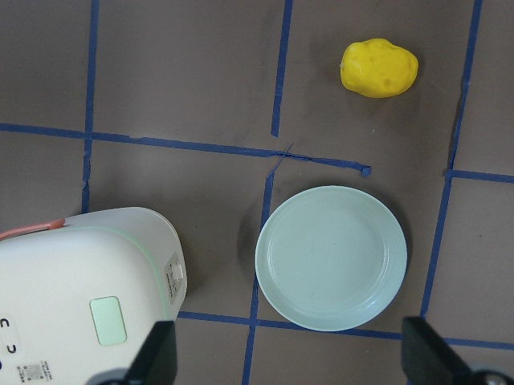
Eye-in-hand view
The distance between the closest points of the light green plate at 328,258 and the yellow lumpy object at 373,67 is 0.114 m.
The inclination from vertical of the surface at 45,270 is 84 deg.
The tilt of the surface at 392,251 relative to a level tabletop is 23 deg.
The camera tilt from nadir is 9 deg.
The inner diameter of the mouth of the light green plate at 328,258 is 0.185 m.
